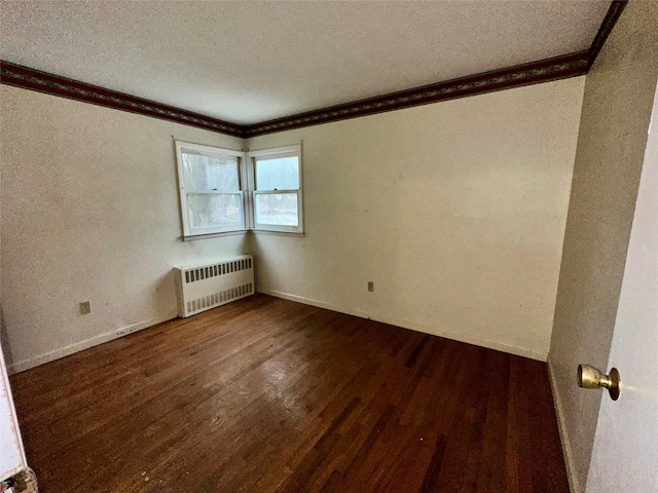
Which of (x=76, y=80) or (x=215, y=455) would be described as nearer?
(x=215, y=455)

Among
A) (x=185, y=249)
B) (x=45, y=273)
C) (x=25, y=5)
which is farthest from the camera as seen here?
(x=185, y=249)

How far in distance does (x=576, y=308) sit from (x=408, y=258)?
1430 mm

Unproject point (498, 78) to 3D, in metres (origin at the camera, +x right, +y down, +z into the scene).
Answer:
(1.38, -1.37, 2.26)

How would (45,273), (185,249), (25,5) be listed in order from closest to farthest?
1. (25,5)
2. (45,273)
3. (185,249)

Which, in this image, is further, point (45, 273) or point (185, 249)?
point (185, 249)

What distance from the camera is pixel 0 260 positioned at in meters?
2.12

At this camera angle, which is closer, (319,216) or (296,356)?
(296,356)

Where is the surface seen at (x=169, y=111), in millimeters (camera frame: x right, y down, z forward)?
(-1756, -1485, 3039)

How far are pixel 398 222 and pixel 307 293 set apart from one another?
1.57 meters

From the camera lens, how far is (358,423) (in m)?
1.72

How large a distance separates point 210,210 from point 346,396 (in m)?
2.86

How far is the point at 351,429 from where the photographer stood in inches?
65.9

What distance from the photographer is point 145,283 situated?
301 centimetres

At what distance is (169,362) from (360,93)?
3.05 meters

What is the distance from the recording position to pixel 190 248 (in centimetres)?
343

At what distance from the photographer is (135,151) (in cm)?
282

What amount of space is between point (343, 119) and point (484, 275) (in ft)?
7.13

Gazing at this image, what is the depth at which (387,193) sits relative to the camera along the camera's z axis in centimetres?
293

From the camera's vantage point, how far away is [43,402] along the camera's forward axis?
1913mm

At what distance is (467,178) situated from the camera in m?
2.49

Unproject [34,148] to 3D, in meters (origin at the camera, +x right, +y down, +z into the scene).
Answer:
(-2.35, -0.78, 2.21)

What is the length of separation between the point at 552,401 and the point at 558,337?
0.44 meters
